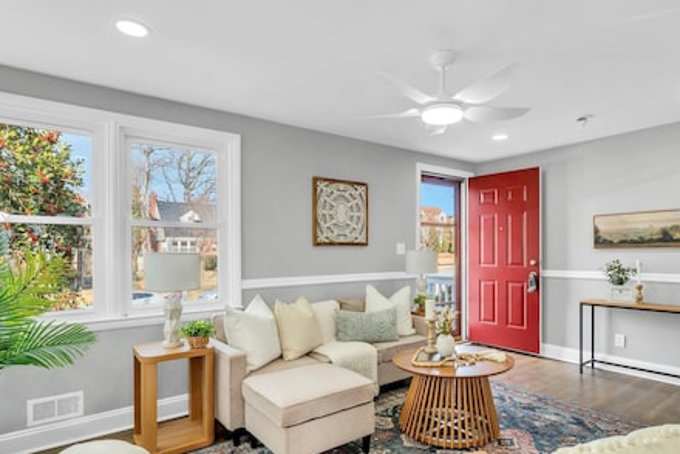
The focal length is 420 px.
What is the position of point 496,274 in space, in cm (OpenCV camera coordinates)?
(197, 60, 516)

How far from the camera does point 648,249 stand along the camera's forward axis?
13.2 ft

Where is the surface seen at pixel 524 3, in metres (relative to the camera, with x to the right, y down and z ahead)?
(0.89, -1.06, 2.06)

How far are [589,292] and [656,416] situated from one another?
1.62m

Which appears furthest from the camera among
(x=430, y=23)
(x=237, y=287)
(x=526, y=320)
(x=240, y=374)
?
(x=526, y=320)

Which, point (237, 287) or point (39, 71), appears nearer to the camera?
point (39, 71)

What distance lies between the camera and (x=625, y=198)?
4.22 metres

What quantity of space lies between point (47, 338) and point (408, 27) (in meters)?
2.50

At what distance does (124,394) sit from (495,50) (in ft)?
11.0

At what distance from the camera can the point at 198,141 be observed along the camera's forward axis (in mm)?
3515

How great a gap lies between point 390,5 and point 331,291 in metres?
2.74

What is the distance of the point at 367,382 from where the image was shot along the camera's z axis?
8.25 ft

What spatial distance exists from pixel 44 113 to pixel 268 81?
148 centimetres

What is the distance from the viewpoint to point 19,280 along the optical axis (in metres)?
2.08

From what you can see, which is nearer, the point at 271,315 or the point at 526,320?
the point at 271,315

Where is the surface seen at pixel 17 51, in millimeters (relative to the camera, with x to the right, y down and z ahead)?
(-1889, -1020, 2615)

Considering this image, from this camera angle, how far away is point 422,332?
395 centimetres

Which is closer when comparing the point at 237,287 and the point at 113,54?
the point at 113,54

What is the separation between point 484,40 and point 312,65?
3.43ft

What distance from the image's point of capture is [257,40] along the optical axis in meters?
2.46

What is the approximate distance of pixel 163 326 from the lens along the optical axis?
3193mm

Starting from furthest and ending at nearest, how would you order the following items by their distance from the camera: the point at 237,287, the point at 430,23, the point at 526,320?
the point at 526,320
the point at 237,287
the point at 430,23

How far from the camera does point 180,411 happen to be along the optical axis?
10.5 ft
